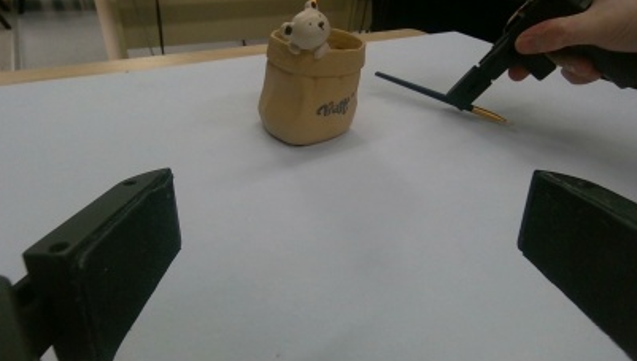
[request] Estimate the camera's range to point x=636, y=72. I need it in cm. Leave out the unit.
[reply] 28.7
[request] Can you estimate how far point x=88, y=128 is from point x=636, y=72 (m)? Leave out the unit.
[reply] 0.451
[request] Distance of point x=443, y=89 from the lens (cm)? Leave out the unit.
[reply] 42.2
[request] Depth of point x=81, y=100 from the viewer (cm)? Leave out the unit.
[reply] 30.6
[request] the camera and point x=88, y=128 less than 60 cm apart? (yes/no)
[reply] yes
